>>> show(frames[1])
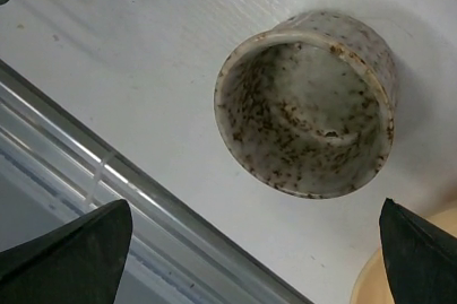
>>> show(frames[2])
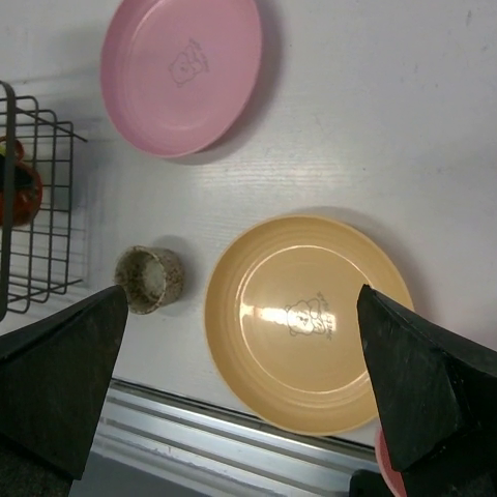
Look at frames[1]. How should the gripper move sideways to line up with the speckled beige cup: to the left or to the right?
right
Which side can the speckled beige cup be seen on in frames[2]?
left
